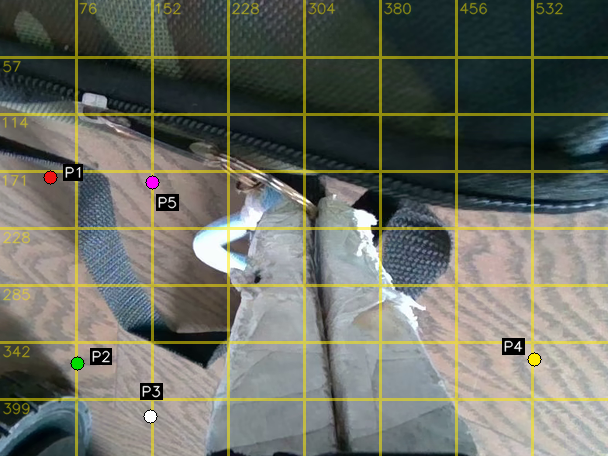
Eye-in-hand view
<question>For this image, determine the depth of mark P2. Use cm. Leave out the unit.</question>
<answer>38.7</answer>
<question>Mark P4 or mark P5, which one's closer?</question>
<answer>mark P4</answer>
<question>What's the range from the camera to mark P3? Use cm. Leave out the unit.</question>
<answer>37.6</answer>
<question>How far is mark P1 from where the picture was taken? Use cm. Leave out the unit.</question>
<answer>33.4</answer>
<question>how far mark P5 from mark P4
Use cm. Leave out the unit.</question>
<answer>23.7</answer>
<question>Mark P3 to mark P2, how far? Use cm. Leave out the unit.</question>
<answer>7.4</answer>
